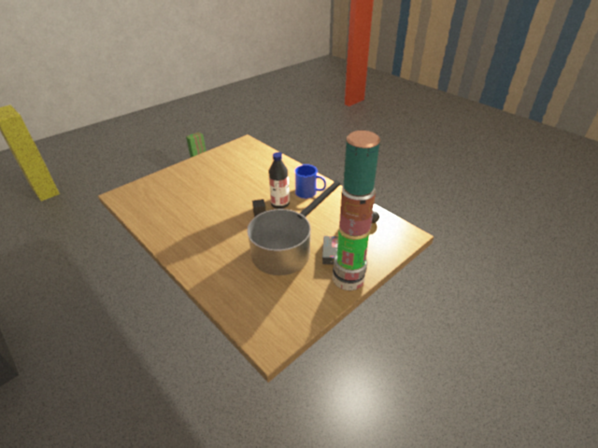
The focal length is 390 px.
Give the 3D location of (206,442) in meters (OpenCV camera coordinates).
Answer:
(-0.363, 0.865, 1.554)

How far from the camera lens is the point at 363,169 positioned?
2.558 ft

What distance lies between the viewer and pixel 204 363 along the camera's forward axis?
5.965 ft

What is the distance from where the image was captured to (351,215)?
0.855 metres

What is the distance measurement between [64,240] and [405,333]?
6.994ft

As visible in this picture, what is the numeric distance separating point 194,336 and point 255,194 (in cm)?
95.5

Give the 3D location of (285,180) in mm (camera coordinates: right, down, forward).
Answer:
(-42, -134, 1212)

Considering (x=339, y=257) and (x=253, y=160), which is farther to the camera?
(x=253, y=160)

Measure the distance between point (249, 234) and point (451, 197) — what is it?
210.9 cm

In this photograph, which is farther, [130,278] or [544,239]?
[544,239]

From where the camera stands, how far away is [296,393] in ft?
5.579

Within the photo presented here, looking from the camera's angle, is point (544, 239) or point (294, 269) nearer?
point (294, 269)

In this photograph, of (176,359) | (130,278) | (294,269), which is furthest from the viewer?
(130,278)

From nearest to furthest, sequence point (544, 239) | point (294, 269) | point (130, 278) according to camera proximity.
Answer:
point (294, 269)
point (130, 278)
point (544, 239)

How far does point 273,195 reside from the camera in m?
1.244

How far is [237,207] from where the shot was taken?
1281 millimetres

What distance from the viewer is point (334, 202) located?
1297 mm

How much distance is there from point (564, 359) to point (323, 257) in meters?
1.476

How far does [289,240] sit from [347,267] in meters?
0.248

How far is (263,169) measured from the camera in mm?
1459

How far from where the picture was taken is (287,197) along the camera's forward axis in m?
1.258

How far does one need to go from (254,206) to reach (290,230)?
14.8 centimetres

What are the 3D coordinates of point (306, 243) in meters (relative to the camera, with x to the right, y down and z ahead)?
(0.018, 0.050, 1.023)
